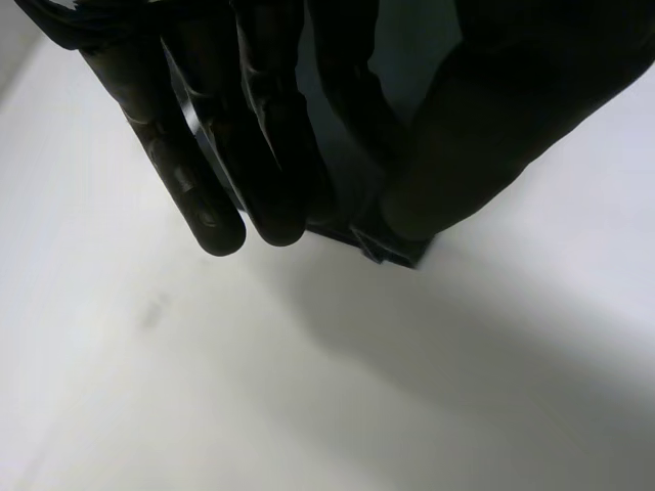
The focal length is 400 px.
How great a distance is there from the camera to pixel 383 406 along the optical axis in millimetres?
195

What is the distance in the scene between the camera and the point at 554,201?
0.196m

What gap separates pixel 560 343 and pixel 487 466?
0.207 feet

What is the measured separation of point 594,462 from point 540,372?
38 millimetres

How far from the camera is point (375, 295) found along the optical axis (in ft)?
0.701

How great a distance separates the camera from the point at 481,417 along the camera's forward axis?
7.05 inches

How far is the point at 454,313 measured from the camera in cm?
19.6

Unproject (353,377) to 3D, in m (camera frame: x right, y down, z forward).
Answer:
(0.013, 0.066, 0.205)

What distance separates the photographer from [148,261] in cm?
28.7

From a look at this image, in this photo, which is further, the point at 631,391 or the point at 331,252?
the point at 331,252

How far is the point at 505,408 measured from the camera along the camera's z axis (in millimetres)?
177

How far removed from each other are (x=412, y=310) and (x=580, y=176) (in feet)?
0.345

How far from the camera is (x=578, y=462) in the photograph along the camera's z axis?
0.163 meters

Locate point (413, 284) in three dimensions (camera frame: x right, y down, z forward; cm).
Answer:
(4.4, 1.9, 20.8)

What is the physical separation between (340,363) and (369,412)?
2.8 centimetres

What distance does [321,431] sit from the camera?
203 millimetres

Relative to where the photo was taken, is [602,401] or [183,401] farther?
[183,401]

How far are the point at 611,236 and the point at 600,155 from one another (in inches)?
1.65

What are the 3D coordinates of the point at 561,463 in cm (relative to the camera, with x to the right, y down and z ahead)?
(9.6, 8.9, 16.5)

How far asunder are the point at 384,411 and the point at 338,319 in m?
0.052

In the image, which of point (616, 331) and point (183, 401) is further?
point (183, 401)
